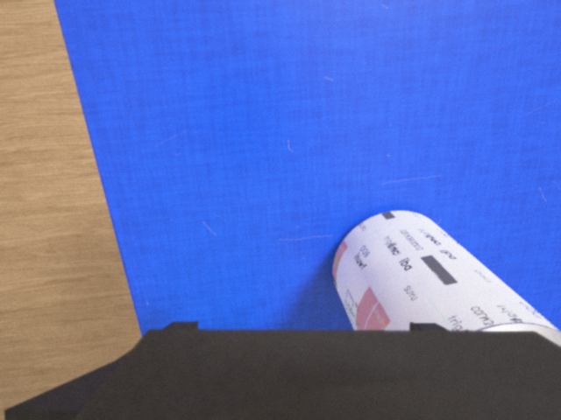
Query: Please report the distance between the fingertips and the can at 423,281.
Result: roughly 6cm
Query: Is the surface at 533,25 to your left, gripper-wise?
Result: no
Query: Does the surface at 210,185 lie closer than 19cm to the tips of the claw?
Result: yes
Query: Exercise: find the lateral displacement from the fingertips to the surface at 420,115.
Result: 7cm right or so.
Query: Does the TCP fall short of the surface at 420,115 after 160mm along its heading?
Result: no
